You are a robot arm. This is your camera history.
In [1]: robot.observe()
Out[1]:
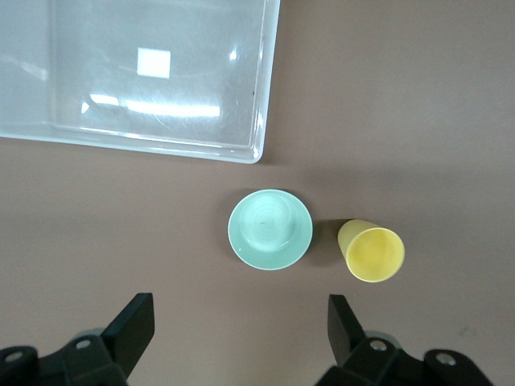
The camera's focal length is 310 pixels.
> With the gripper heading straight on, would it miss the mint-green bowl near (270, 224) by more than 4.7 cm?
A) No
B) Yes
A
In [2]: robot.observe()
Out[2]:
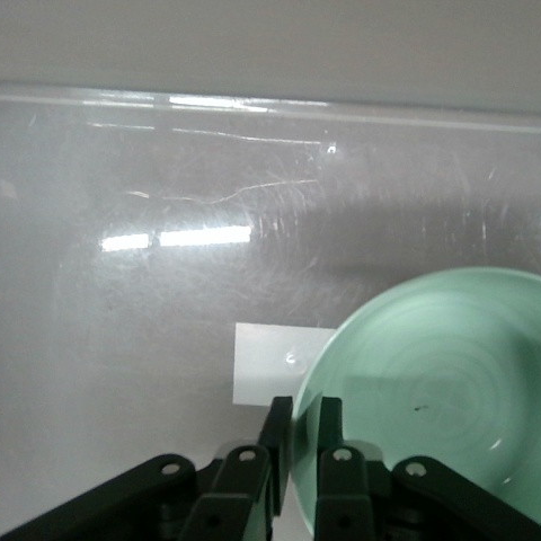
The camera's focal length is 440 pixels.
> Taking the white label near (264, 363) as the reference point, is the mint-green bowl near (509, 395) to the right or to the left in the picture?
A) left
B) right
B
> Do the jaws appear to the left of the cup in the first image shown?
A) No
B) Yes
B
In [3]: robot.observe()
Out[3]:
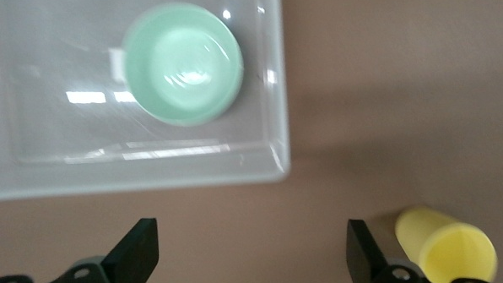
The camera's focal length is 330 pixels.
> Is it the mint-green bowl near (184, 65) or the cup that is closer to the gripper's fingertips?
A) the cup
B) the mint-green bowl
B
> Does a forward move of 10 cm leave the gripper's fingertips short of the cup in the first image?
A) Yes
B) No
A
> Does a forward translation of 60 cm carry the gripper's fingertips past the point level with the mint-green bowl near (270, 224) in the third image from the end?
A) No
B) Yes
B
